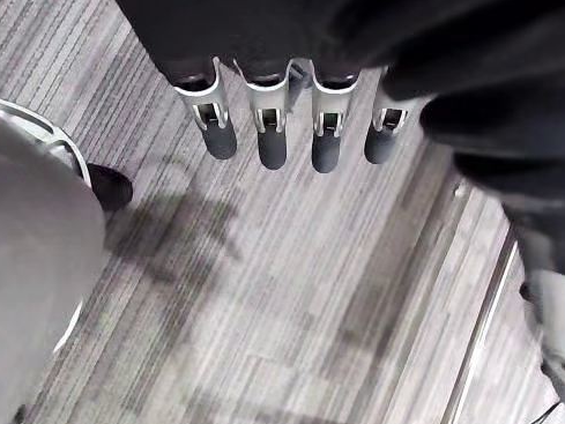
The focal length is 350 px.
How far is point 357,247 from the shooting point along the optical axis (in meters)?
0.714

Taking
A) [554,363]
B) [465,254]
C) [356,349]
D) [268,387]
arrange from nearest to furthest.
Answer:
[554,363], [268,387], [356,349], [465,254]

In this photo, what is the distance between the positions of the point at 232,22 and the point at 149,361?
599 mm

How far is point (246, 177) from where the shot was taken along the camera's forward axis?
631 millimetres

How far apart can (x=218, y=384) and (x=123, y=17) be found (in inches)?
23.22

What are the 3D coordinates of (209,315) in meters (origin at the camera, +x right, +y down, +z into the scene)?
(-0.125, 0.179, 0.604)

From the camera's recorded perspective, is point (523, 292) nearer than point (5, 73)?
No

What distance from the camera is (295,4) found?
0.071 metres

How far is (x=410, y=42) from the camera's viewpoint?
0.207 ft

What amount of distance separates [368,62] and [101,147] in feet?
1.801

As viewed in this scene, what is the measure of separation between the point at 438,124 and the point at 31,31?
0.605 metres

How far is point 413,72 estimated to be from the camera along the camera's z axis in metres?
0.067

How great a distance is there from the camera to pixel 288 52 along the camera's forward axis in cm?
8.3

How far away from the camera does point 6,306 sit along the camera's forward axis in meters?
0.137

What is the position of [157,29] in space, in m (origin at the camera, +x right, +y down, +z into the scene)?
(-0.027, -0.039, 0.084)

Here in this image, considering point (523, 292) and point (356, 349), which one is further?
point (523, 292)

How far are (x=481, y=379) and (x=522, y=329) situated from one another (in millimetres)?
203

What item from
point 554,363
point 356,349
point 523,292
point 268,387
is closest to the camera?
point 554,363

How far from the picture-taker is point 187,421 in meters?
0.586

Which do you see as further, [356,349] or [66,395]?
[356,349]

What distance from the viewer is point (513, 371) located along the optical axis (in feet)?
3.017

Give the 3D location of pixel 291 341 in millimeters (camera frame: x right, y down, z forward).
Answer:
(18, 249, 658)

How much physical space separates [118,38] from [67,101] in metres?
0.115
